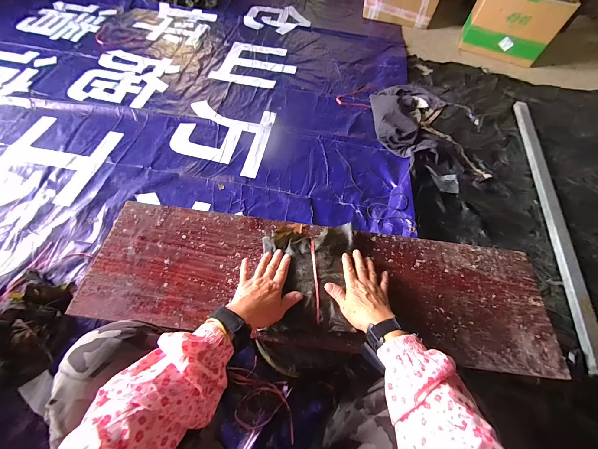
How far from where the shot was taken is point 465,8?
2017mm

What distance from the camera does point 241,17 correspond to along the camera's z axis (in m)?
1.693

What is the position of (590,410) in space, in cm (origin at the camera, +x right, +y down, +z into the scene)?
(87.9, 56.1, 79.1)

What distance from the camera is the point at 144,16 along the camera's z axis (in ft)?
5.233

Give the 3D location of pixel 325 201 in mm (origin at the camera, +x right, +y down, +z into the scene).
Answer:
(104, -90, 1040)

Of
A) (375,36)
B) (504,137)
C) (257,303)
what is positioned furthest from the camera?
(375,36)

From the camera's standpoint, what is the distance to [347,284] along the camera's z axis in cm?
49.0

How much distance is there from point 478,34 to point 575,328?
1.706 m

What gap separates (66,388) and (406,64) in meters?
1.887

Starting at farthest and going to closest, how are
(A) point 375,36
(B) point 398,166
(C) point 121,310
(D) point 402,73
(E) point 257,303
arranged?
(A) point 375,36 → (D) point 402,73 → (B) point 398,166 → (C) point 121,310 → (E) point 257,303

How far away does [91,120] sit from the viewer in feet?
3.776

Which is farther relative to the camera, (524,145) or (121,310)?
(524,145)

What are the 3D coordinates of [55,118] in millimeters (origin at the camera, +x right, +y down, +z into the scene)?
(-1043, -452, 1124)

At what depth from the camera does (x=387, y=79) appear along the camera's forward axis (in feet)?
4.783

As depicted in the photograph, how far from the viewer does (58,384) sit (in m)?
0.299

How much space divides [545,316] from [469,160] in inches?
34.96

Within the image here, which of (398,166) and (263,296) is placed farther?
(398,166)

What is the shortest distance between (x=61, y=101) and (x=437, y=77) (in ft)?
6.267

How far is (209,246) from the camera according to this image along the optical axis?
543 millimetres

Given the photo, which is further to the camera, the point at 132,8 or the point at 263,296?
the point at 132,8

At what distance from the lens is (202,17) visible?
1.664 metres

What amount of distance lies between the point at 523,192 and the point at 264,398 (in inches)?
51.47

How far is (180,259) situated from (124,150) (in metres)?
0.830
